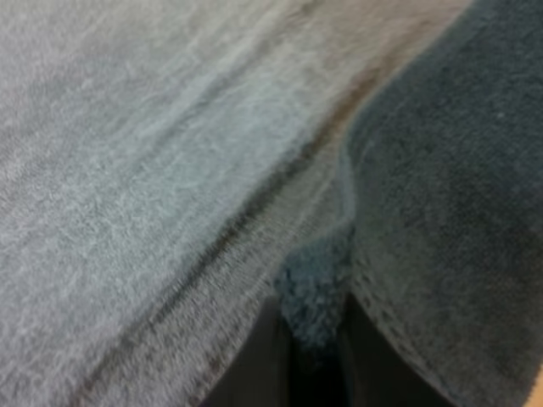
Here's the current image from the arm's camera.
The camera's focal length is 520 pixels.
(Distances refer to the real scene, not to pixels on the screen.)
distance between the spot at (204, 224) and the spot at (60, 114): 11 cm.
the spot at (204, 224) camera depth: 32 cm.
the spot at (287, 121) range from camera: 36 cm.
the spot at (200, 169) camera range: 33 cm.
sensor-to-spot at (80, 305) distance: 28 cm.
